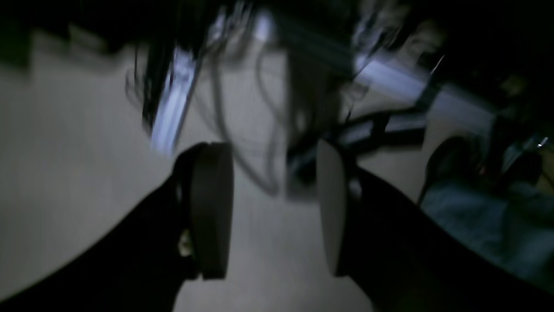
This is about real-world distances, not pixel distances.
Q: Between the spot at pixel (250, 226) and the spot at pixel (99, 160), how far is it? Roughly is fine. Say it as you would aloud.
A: Fifteen centimetres
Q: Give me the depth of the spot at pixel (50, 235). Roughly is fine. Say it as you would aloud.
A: Thirty-one centimetres
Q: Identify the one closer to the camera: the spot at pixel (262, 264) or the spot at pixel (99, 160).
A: The spot at pixel (99, 160)
